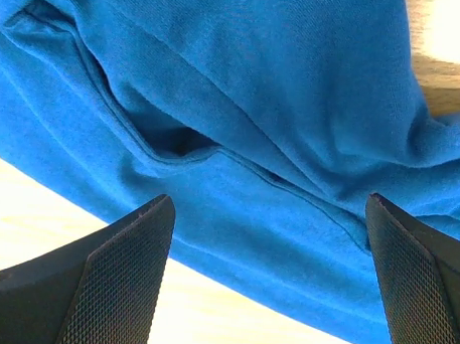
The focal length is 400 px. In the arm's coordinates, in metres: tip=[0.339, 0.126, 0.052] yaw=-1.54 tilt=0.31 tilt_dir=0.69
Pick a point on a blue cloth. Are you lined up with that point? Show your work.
Blue cloth: at (210, 56)
Going straight down, the gripper lands at: (275, 176)
Error right in the picture ≈ -0.021 m
Error up in the picture ≈ 0.050 m
Picture right, in the arm's axes = (cos(yaw), sin(yaw)) = (cos(-1.54), sin(-1.54)) = (0.031, -1.000)
Picture up, in the arm's axes = (-sin(yaw), cos(yaw)) = (1.000, 0.031)
Move = error right · picture right + error up · picture up = -0.021 · (0.031, -1.000) + 0.050 · (1.000, 0.031) = (0.049, 0.023) m
Goal = tip + move = (0.339, 0.126) + (0.049, 0.023) = (0.388, 0.149) m
Length of the move = √(0.049² + 0.023²) = 0.054 m
Lined up (within 0.02 m)? 0.054 ≥ 0.02, so no
